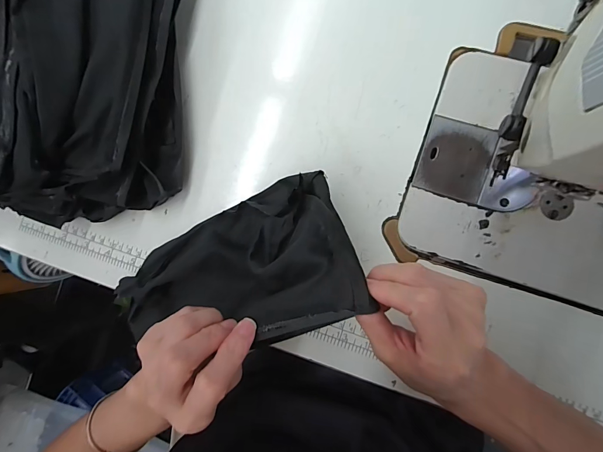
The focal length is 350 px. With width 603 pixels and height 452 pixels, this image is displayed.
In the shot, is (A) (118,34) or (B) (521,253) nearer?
(A) (118,34)

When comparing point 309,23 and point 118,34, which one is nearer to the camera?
point 118,34

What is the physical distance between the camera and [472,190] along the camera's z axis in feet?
1.00

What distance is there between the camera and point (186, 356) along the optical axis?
0.595 ft

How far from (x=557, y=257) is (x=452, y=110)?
0.15 metres

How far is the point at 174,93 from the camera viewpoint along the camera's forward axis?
312 mm

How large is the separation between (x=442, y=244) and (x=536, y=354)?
113 mm

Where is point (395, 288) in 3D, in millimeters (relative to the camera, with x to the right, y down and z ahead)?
(53, 36, 204)

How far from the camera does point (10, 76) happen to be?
25.4 centimetres

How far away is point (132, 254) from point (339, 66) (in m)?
0.26

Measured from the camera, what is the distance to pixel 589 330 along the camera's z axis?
0.978 ft

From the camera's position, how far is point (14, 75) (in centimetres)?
25.3

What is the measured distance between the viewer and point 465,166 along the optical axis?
1.001 ft

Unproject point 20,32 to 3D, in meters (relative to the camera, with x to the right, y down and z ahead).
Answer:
(-0.216, -0.148, 0.252)

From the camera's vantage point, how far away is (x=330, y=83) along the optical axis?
0.32 meters

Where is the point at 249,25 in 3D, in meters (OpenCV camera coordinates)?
(-0.049, -0.185, 0.321)

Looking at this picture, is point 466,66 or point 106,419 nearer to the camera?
point 106,419

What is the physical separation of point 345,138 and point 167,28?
0.592 feet

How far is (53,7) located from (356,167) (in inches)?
10.80

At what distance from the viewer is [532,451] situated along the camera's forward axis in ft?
0.82

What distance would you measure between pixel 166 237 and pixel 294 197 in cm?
14.5
